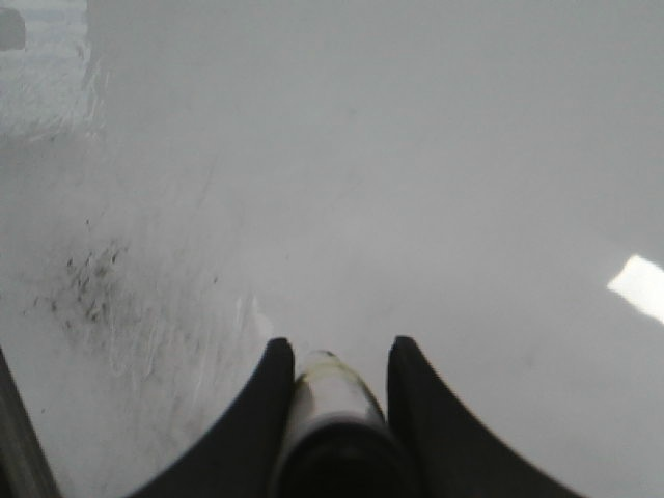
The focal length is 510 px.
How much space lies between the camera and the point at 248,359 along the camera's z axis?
0.811ft

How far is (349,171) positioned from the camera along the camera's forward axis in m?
0.274

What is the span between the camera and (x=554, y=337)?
208 millimetres

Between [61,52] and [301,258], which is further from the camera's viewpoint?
[61,52]

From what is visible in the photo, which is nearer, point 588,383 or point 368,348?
point 588,383

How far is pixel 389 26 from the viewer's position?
30.6 cm

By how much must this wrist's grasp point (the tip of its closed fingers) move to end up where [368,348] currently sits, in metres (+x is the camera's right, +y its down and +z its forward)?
(0.014, 0.018, 0.114)

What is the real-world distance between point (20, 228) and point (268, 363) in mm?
305

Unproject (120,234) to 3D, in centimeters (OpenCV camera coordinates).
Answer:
(-13.0, -0.2, 30.7)

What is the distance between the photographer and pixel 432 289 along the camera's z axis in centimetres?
23.2

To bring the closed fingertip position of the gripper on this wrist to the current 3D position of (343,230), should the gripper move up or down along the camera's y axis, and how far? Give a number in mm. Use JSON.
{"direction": "up", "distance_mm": 36}

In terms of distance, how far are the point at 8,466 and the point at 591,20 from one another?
1.212 feet

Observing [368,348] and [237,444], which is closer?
[237,444]

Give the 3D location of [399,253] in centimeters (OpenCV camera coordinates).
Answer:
(3.1, 0.7, 24.5)

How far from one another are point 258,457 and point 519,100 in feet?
0.757

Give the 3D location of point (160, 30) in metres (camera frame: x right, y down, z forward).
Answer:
(-0.130, -0.154, 0.379)

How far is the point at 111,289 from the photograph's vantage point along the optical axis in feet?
0.955

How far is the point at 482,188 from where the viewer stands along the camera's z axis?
0.800ft

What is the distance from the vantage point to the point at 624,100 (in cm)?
23.9

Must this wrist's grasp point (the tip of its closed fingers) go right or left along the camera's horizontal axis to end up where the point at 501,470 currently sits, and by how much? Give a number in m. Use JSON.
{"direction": "right", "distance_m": 0.021}

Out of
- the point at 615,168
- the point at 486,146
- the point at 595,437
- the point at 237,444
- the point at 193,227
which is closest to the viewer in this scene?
the point at 237,444

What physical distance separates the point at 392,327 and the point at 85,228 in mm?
206

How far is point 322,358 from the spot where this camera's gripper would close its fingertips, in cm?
11.7

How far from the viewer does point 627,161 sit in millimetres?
227

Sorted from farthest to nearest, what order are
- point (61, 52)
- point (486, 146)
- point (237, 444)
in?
point (61, 52)
point (486, 146)
point (237, 444)

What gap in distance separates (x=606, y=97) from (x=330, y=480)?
0.769 feet

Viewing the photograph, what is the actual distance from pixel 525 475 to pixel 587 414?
0.497ft
